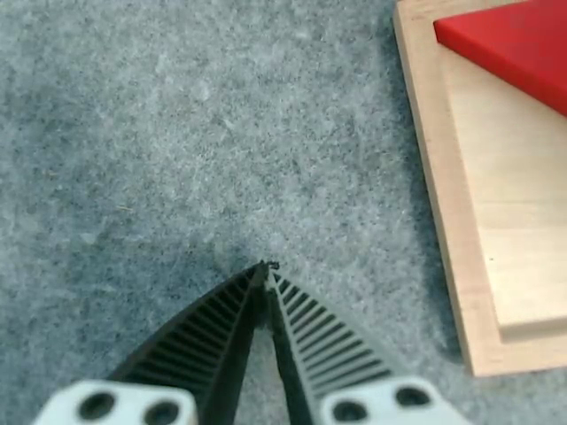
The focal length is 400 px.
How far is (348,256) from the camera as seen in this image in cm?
13.2

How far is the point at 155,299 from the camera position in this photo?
139 millimetres

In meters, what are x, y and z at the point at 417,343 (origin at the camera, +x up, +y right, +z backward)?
(-0.041, 0.042, -0.127)

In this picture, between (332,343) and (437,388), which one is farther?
(437,388)

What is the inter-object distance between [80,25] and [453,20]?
135mm

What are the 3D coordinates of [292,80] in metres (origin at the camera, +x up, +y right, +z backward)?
(0.047, 0.003, -0.141)

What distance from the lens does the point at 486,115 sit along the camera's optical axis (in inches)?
5.09

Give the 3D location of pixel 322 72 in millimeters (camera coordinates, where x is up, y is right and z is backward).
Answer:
(49, 14, -140)

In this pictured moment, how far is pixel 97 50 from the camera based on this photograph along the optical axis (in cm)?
15.2

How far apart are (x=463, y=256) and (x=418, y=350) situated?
33 millimetres

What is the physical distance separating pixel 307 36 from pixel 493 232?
90 mm

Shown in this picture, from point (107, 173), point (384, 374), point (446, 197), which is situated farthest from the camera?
point (107, 173)

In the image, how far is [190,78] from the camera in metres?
0.146

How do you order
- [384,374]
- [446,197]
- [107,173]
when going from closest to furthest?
[384,374] < [446,197] < [107,173]

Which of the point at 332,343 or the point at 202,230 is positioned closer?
the point at 332,343

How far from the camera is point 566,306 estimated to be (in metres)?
0.121

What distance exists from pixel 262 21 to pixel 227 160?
52 mm

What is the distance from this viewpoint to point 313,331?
92 millimetres

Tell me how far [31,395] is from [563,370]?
0.175 metres

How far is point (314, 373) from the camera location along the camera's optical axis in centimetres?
7.9

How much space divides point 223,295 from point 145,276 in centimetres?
4.2

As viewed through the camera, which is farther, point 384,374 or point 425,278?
point 425,278

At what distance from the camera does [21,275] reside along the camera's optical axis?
0.476 feet
